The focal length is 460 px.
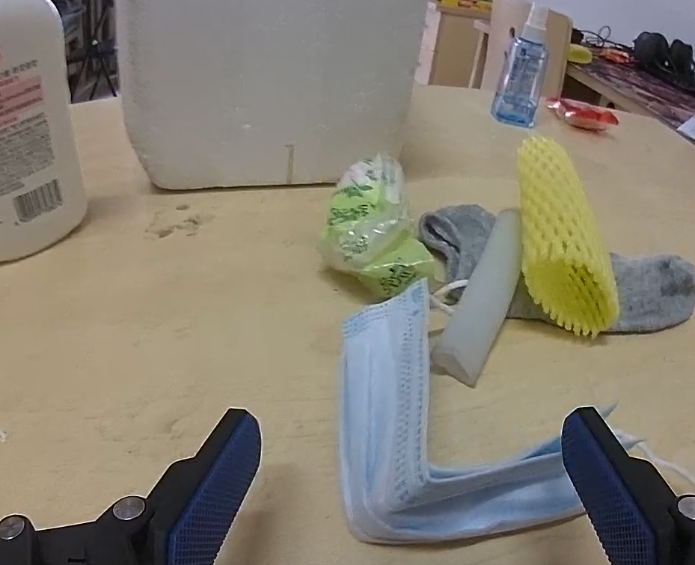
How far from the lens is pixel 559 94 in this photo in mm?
845

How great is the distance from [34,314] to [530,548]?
231 mm

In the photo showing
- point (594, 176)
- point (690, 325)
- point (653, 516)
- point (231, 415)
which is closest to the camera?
point (653, 516)

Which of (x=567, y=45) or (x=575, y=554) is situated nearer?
(x=575, y=554)

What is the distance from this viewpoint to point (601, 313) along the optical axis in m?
0.181

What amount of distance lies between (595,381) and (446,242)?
0.102 meters

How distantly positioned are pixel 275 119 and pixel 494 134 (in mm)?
227

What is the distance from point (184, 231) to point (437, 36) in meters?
1.560

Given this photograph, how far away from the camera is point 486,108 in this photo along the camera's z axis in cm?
45.1

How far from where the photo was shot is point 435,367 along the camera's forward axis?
0.180 meters

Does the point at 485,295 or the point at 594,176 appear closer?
the point at 485,295

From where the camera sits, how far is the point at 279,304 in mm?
204

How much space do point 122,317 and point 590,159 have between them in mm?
405

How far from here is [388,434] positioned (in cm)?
13.1

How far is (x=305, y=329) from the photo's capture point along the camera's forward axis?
194mm

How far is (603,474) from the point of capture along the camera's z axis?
0.080 metres

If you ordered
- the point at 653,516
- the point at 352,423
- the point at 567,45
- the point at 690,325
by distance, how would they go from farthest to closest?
the point at 567,45, the point at 690,325, the point at 352,423, the point at 653,516

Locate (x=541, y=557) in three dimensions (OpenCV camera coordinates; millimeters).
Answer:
(60, 90, 120)

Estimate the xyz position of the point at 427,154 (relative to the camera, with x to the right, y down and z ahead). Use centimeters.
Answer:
(6.0, -9.8, 33.9)

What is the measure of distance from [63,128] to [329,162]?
159mm

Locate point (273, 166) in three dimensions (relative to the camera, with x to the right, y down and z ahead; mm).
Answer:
(-46, -70, 271)

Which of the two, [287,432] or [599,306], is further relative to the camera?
[599,306]

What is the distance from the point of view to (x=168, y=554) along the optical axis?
6.5 centimetres
